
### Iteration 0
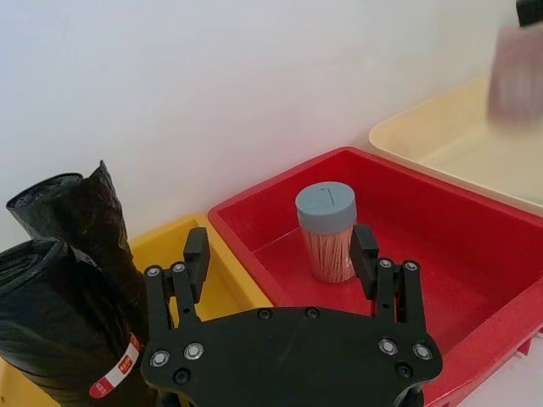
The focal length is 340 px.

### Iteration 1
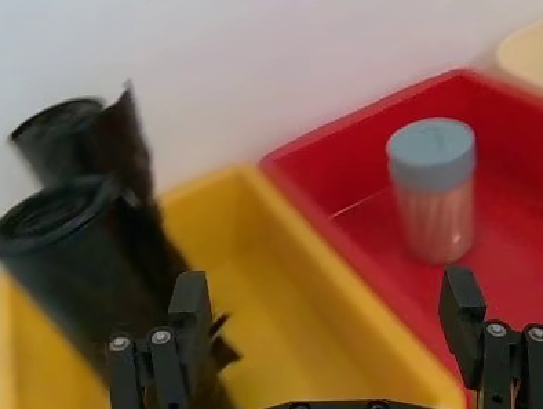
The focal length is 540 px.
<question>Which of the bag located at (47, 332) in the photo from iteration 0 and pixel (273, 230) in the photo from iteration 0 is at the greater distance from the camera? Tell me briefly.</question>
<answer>That's pixel (273, 230) in the photo from iteration 0.</answer>
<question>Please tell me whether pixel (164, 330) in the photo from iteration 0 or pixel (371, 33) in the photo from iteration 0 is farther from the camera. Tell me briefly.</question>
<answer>My answer is pixel (371, 33) in the photo from iteration 0.</answer>
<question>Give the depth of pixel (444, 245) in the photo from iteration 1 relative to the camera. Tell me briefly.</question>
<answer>Close to 34.8 centimetres.</answer>
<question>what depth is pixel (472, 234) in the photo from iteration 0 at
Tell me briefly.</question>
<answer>It's about 27.5 centimetres away.</answer>
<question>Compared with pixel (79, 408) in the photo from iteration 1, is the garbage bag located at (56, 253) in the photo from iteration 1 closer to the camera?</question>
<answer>yes</answer>
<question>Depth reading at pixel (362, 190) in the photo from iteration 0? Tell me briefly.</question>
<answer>Roughly 39.3 centimetres.</answer>
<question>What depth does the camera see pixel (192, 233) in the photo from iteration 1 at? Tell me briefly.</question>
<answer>Its depth is about 39.4 centimetres.</answer>
